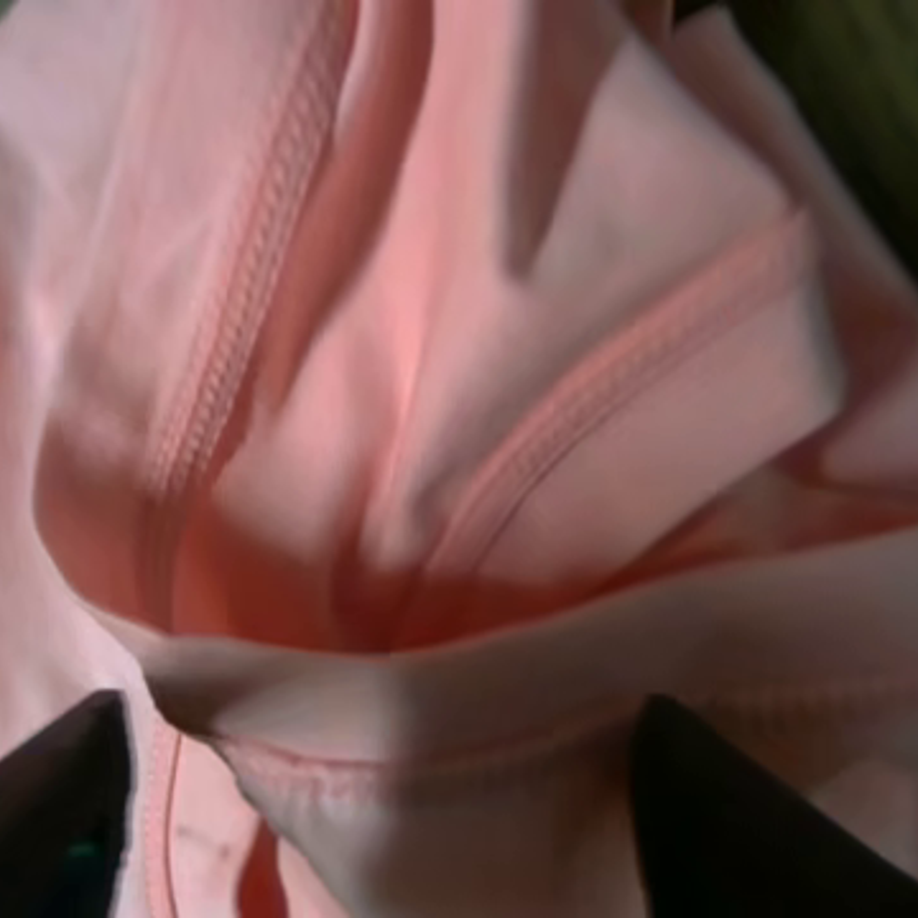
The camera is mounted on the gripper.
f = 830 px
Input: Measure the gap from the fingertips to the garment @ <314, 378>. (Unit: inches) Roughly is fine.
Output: 2 in.
